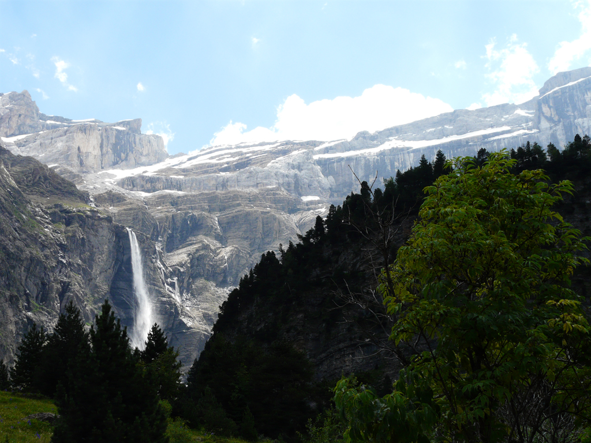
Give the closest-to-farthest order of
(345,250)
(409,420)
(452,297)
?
(409,420)
(452,297)
(345,250)

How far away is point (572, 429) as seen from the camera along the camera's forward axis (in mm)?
7480

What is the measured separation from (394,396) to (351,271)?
192 feet

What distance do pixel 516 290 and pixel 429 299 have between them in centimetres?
149

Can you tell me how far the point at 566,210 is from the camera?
53125 millimetres

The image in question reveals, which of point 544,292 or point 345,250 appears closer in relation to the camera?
point 544,292

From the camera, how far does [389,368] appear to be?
5122cm

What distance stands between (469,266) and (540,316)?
1.36 metres

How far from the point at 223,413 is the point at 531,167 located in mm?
56013

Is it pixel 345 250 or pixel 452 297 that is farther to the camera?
pixel 345 250

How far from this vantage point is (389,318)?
320 inches

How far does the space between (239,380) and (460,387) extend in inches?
1406

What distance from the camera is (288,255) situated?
75750 millimetres

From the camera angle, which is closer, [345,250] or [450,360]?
[450,360]

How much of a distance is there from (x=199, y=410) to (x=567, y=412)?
25.9 m

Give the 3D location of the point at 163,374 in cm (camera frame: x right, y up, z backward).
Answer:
(-950, -1100, -2983)

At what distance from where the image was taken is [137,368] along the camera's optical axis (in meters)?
18.3

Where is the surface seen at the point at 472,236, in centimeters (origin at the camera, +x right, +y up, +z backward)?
(306, -25, -713)

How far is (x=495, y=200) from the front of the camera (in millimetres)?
7793

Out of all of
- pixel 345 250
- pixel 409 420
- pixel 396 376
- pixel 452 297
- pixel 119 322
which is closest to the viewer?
pixel 409 420

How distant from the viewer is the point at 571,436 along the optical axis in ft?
24.5

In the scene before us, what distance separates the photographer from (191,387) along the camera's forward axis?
2079 inches

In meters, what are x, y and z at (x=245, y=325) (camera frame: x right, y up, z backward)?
(-9.07, -18.83, -75.25)
